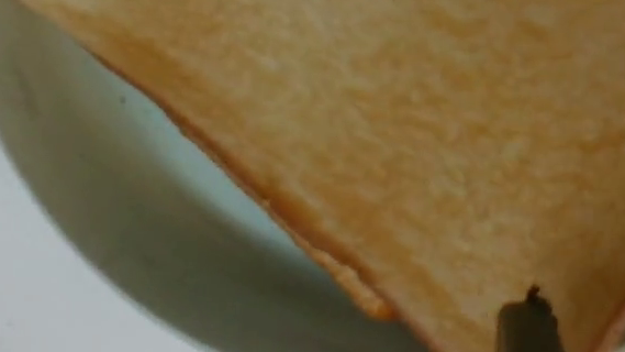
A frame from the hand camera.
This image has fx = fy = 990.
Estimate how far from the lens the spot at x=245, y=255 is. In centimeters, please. 18.7cm.
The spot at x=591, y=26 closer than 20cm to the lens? Yes.
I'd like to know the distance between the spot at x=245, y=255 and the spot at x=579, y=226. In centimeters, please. 8.2cm.
